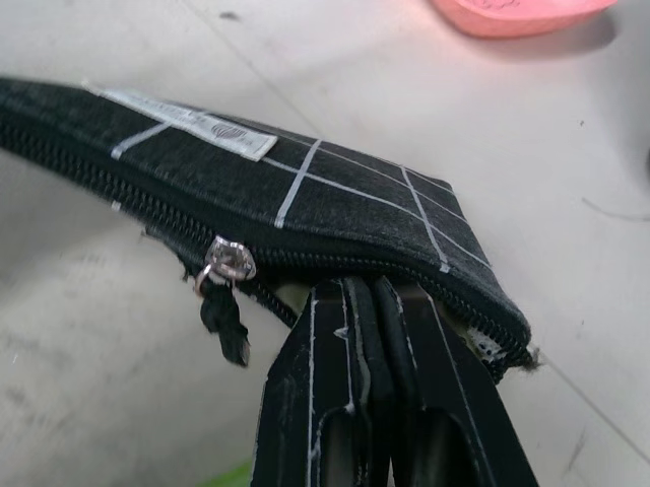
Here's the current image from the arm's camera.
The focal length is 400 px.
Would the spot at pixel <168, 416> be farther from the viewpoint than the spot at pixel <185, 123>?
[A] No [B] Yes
[B]
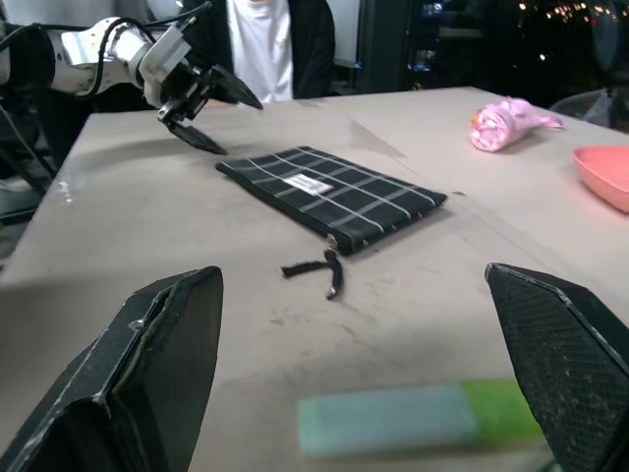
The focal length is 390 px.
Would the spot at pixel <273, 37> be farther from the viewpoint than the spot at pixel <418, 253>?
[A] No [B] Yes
[B]
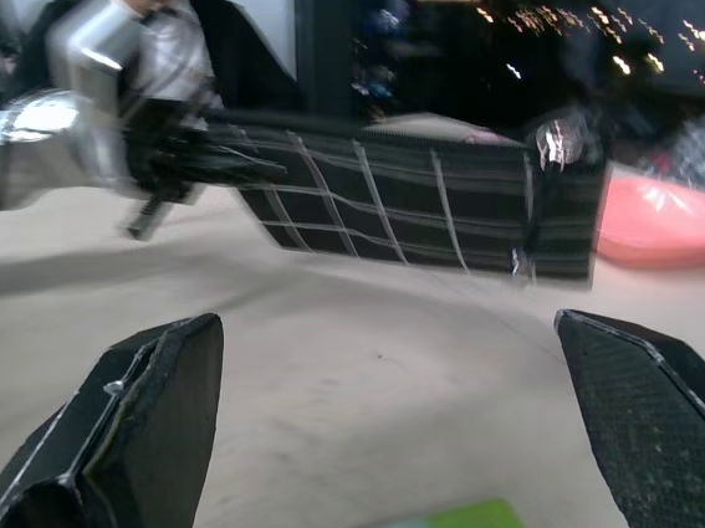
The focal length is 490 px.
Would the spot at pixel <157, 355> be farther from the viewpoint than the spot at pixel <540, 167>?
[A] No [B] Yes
[A]
